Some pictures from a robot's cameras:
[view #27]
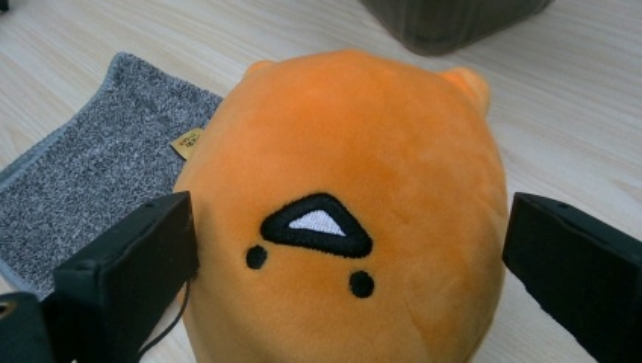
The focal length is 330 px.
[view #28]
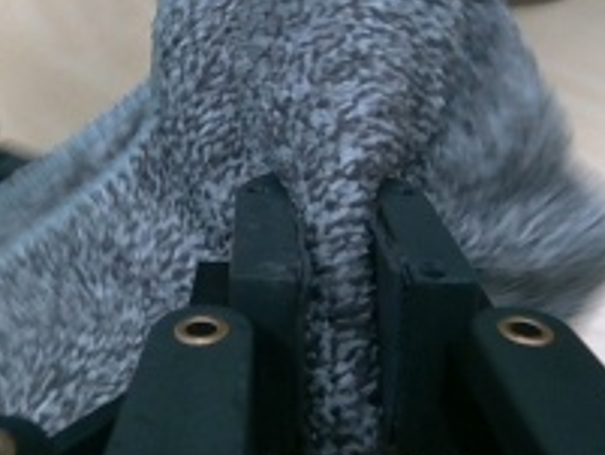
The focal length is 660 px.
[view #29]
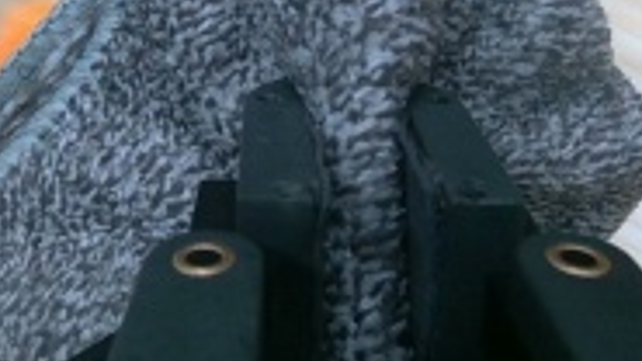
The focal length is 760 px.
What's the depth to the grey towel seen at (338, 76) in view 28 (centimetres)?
10.0
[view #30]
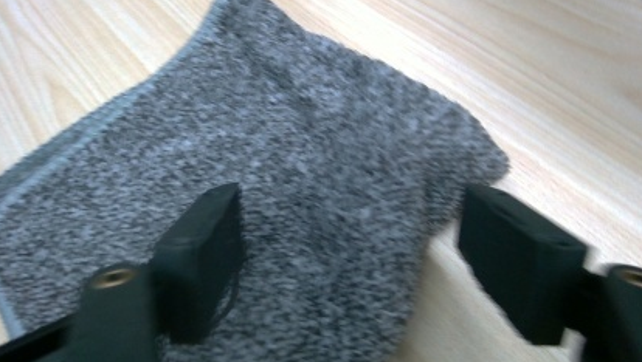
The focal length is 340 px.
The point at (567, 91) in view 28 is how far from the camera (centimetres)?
26.3
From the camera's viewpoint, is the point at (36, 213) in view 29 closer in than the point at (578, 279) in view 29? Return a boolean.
False
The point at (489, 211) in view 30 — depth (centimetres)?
7.8
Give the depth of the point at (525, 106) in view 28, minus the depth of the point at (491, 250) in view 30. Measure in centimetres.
5.1
